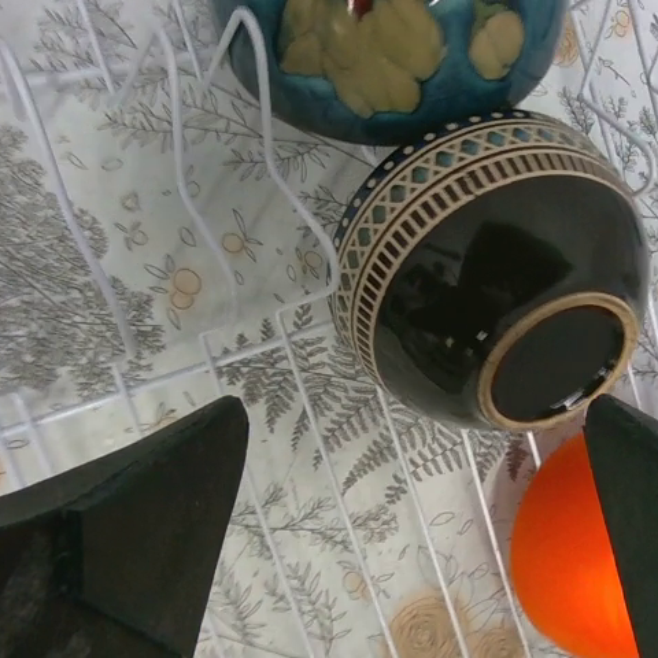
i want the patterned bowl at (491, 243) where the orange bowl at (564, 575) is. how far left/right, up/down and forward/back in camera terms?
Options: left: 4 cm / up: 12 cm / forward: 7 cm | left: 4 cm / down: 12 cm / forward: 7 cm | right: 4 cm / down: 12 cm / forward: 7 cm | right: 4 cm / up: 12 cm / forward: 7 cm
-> right: 4 cm / down: 12 cm / forward: 7 cm
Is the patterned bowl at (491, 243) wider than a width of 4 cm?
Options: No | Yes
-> Yes
